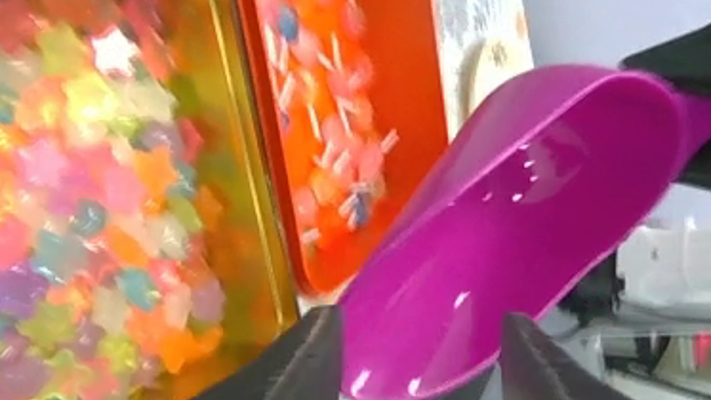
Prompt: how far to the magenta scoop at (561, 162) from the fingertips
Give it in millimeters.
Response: 89

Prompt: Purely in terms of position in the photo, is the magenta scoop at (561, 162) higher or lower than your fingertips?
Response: higher

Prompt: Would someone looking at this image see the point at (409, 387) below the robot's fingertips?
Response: yes

